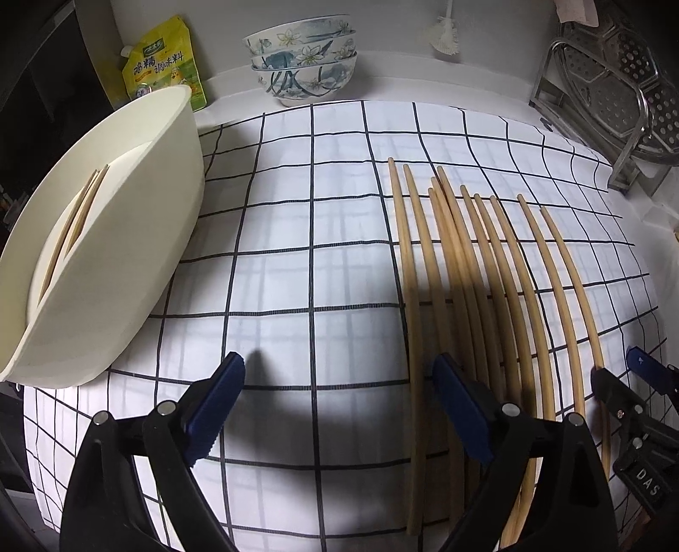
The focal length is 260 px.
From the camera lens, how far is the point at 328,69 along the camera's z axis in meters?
0.187

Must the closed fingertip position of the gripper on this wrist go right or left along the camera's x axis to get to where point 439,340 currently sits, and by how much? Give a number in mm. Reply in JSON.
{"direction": "right", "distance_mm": 50}

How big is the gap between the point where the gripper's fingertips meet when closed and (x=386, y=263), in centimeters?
5.5

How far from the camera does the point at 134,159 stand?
187 mm

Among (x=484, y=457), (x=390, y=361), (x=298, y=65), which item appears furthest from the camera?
(x=298, y=65)

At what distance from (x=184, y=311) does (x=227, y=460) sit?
87mm

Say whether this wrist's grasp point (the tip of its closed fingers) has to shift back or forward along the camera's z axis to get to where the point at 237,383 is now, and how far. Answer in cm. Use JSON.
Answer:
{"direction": "back", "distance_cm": 3.1}

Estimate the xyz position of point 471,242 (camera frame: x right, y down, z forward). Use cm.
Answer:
(8.2, -2.6, 14.5)

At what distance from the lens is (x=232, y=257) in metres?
0.149

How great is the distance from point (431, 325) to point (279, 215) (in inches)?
4.48

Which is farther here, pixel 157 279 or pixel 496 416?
pixel 157 279

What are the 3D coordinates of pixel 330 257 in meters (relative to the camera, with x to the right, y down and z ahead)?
(-0.005, -0.015, 0.146)

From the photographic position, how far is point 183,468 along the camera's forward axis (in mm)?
44

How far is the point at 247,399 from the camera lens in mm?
112

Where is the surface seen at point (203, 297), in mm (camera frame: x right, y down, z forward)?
(-80, 8, 138)

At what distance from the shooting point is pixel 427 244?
0.145m

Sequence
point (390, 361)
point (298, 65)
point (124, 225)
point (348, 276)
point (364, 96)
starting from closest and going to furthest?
point (124, 225) < point (390, 361) < point (348, 276) < point (298, 65) < point (364, 96)

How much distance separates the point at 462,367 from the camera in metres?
0.115

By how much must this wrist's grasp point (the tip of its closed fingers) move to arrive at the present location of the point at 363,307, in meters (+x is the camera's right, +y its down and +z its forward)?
(0.013, -0.023, 0.001)

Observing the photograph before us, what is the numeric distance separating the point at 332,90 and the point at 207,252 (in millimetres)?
210

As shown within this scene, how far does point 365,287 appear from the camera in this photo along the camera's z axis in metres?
0.137

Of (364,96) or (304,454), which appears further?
(364,96)

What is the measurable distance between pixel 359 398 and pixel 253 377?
0.052m

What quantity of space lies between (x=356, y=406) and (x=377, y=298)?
2.18 inches

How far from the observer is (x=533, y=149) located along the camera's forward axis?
0.182 m

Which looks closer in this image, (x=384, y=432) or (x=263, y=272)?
(x=384, y=432)

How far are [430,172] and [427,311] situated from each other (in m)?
0.114
